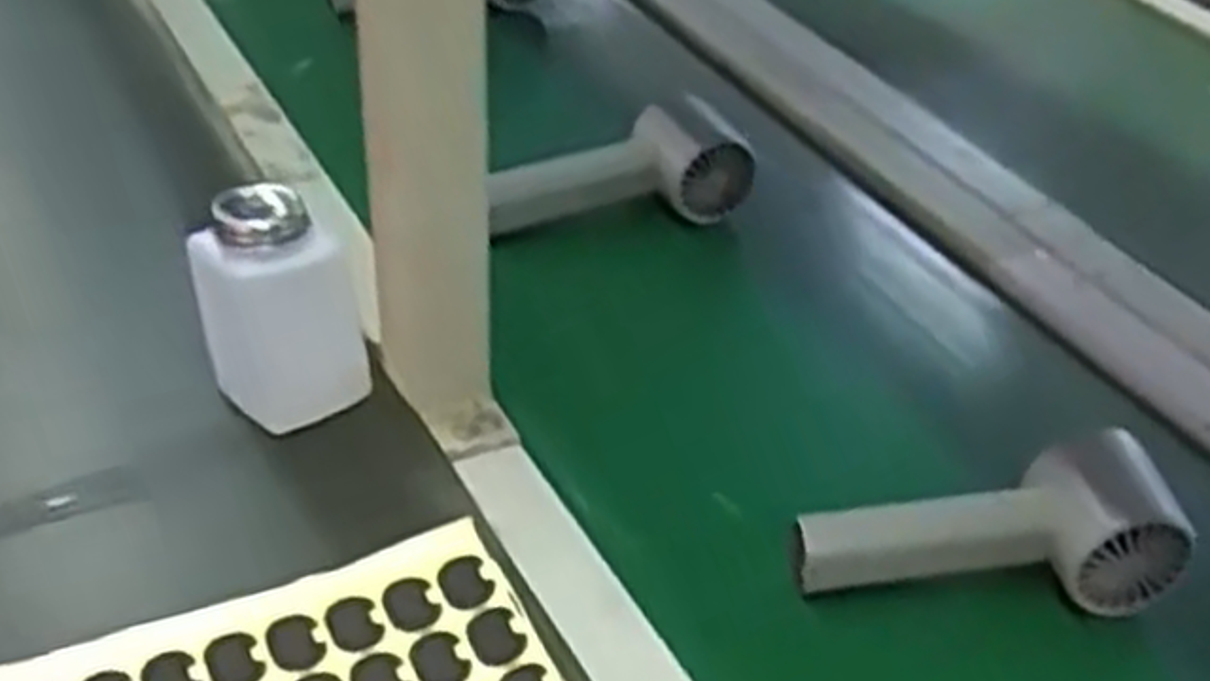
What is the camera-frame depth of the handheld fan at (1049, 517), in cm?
57.2
